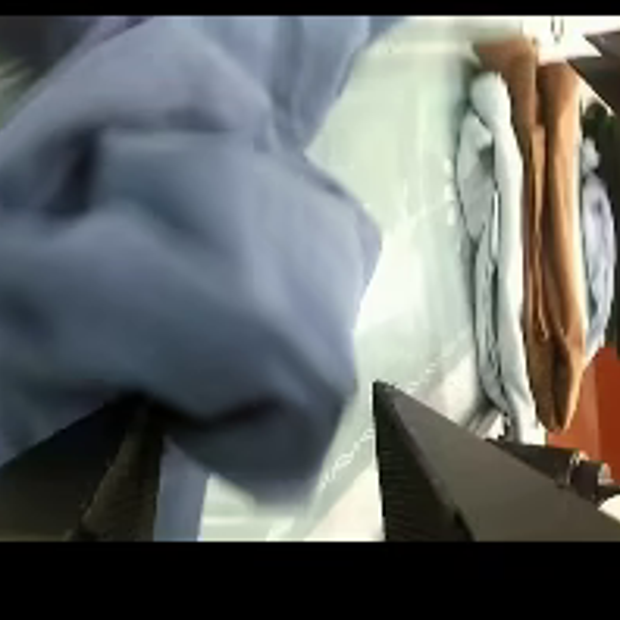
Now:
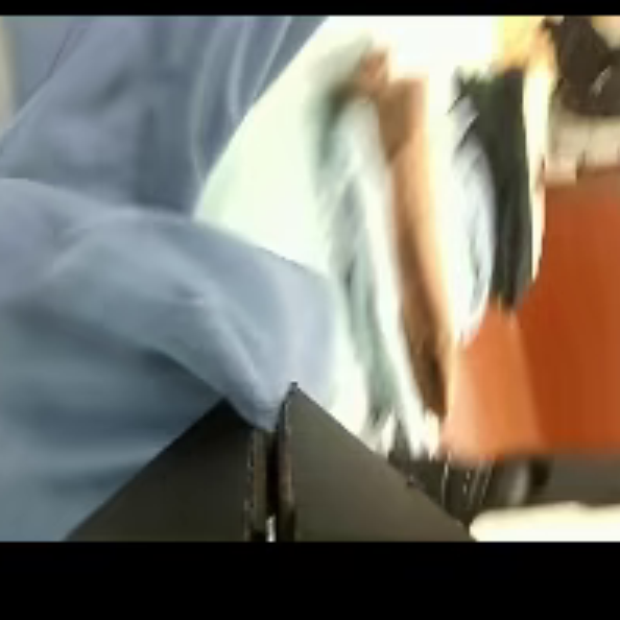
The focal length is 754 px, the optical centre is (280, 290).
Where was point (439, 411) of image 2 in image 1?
[553, 409]
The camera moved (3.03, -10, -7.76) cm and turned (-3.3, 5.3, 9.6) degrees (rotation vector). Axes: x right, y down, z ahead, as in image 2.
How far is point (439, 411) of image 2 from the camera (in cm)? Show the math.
Same point in image 1: (553, 409)
Lens distortion: small
Without the rotation = (553, 409) rotated by (3.3, -5.3, -9.6) degrees = (487, 322)
Shift in y = 322 − 411 = -89 px
Pixels from centre = 322 − 290 = 32 px
Depth = (focal length × move down − pixels from centre × move ahead) ÷ shift = (754 × (-10) − 32 × (-7.76)) ÷ (-89) = (-7540 − (-248.32)) ÷ (-89) = -7291.68 ÷ (-89) = 81.9 cm
